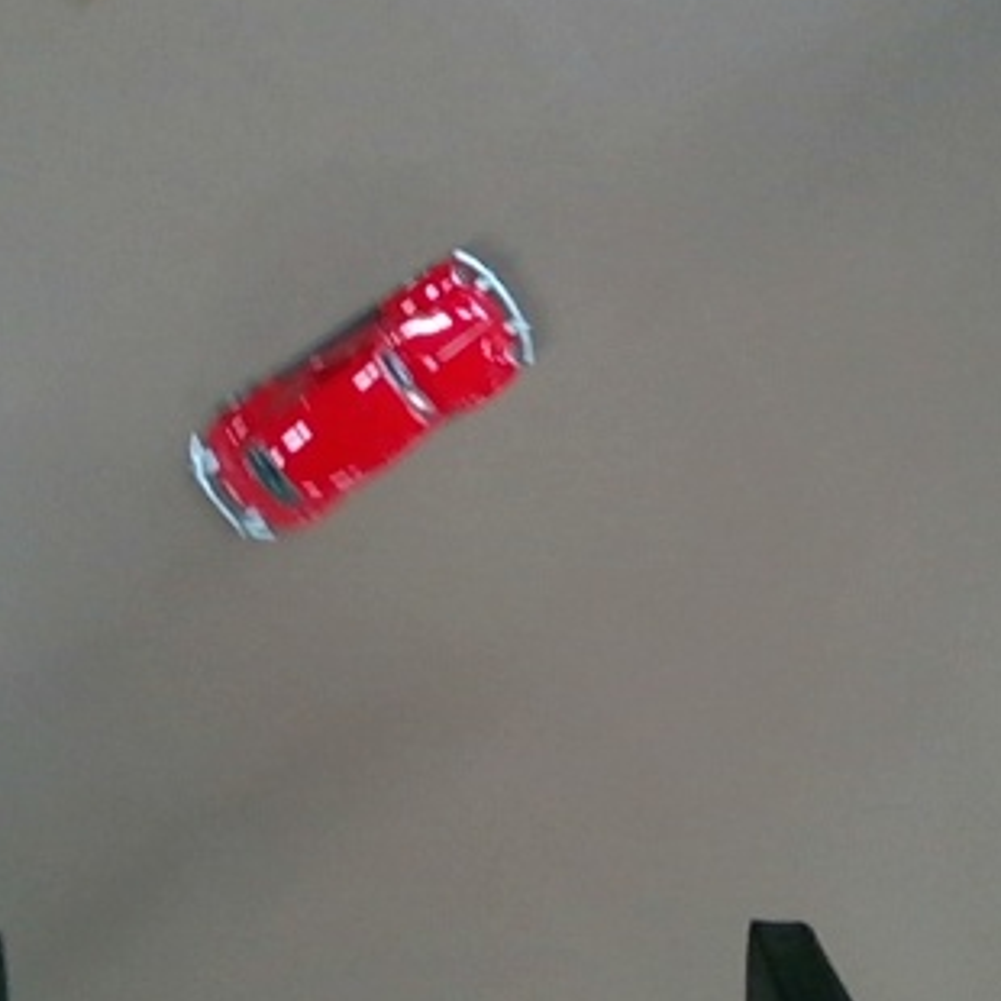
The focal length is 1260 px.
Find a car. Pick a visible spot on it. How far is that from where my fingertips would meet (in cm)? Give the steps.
Where the fingertips would meet: at (383, 952), depth ~ 16.4 cm
Car: at (440, 343), depth ~ 38.8 cm
Ahead = object depth - fingertip depth = 38.8 - 16.4 = 22.4 cm
Right of the fingertips ~ 0.4 cm
Down from the fingertips ~ -10.4 cm
Straight-line distance = sqrt(ahead**2 + right**2 + down**2) = sqrt(22.4**2 + 0.4**2 + (-10.4)**2) = 24.7 cm
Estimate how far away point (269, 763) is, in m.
0.446
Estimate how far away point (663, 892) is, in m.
0.481
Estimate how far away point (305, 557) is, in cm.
42.8
